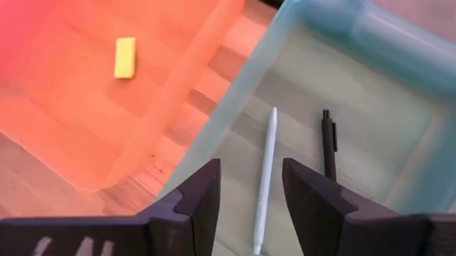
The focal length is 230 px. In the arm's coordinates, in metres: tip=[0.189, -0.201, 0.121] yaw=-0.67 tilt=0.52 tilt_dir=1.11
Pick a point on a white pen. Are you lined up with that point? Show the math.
White pen: pixel (265, 178)
Going straight down, the gripper lands at: (258, 165)
Offset right in the image ≈ 0.007 m
Offset up in the image ≈ -0.014 m
Image right, in the arm's axes = (cos(yaw), sin(yaw)) = (cos(-0.67), sin(-0.67)) = (0.784, -0.621)
Image up, in the arm's axes = (-sin(yaw), cos(yaw)) = (0.621, 0.784)
Move = offset right * image right + offset up * image up = 0.007 * (0.784, -0.621) + (-0.014) * (0.621, 0.784) = (-0.003, -0.015) m
Goal = tip + move = (0.189, -0.201) + (-0.003, -0.015) = (0.186, -0.216) m
Length of the move = sqrt((-0.003)^2 + (-0.015)^2) = 0.015 m
Lined up (within 0.02 m)? 0.015 < 0.02, so yes
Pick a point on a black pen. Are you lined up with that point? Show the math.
Black pen: pixel (328, 144)
Going straight down, the gripper lands at: (258, 165)
Offset right in the image ≈ 0.069 m
Offset up in the image ≈ 0.020 m
Image right, in the arm's axes = (cos(yaw), sin(yaw)) = (cos(-0.67), sin(-0.67)) = (0.784, -0.621)
Image up, in the arm's axes = (-sin(yaw), cos(yaw)) = (0.621, 0.784)
Move = offset right * image right + offset up * image up = 0.069 * (0.784, -0.621) + 0.020 * (0.621, 0.784) = (0.067, -0.027) m
Goal = tip + move = (0.189, -0.201) + (0.067, -0.027) = (0.256, -0.228) m
Length of the move = sqrt(0.067^2 + (-0.027)^2) = 0.072 m
Lined up (within 0.02 m)? 0.072 >= 0.02, so no
